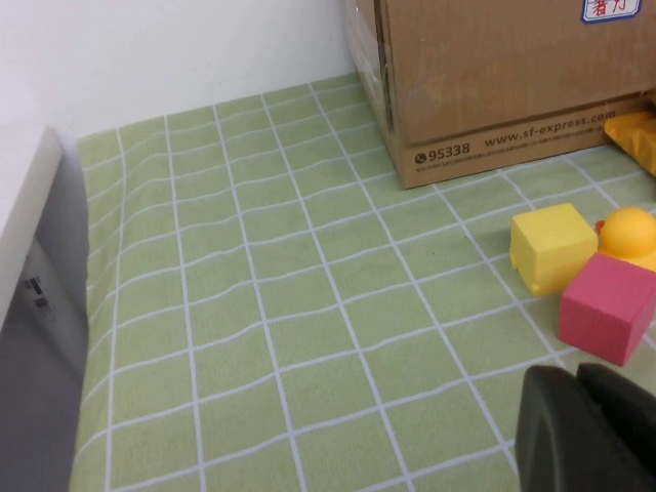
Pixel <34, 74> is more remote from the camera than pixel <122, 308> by 17.7 cm.
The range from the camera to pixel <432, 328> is 37.3 cm.
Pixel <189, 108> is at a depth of 66.8 cm.
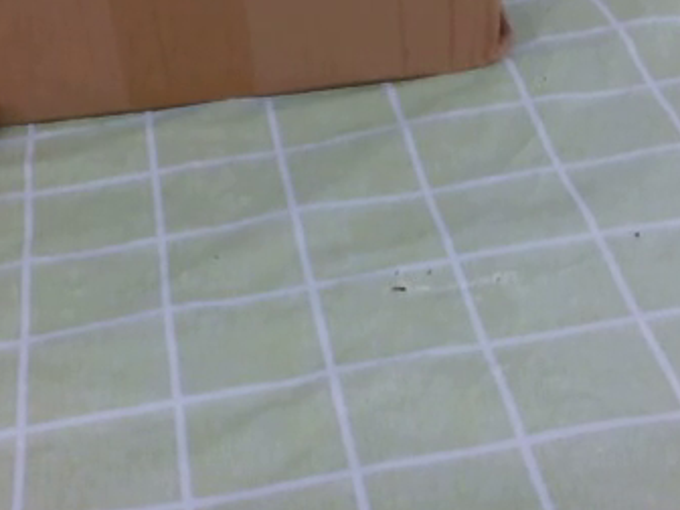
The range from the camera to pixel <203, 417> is 37.3 cm.
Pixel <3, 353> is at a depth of 40.1 cm.
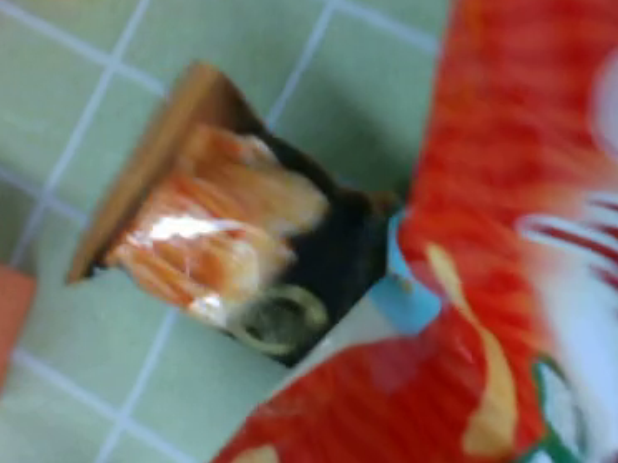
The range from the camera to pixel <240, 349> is 25.8 cm.
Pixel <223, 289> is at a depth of 23.0 cm.
